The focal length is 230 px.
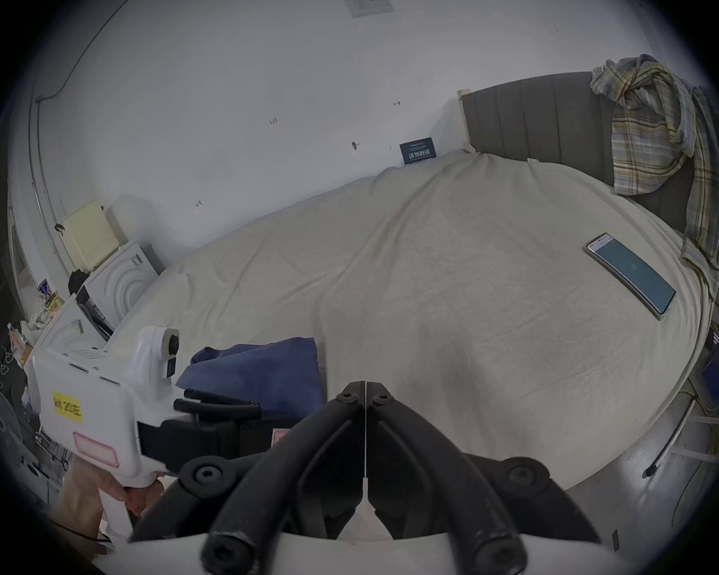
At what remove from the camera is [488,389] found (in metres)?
0.160

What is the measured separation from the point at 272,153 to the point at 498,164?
103.3 centimetres

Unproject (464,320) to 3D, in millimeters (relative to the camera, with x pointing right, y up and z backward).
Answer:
(113, -36, -224)

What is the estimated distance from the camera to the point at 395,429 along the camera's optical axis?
0.069 meters

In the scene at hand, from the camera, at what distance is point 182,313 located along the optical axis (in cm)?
48.0

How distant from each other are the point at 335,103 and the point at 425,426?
1236 mm

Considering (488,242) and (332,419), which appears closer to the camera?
(332,419)

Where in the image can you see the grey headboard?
(540, 119)

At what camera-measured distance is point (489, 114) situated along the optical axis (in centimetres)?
60.9

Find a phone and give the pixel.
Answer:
[630,273]

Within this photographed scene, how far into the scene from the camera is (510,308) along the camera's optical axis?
0.210 metres

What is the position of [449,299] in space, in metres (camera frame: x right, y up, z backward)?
(0.107, -0.014, -0.254)

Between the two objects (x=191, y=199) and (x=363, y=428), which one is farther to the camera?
(x=191, y=199)

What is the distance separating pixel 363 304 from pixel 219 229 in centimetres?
131.9

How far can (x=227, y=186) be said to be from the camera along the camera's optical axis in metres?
1.060

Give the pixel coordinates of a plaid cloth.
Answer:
[660,128]

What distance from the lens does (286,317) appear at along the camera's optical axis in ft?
1.092

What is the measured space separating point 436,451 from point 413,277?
0.262 metres

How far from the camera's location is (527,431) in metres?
0.120

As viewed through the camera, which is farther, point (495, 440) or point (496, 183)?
point (496, 183)
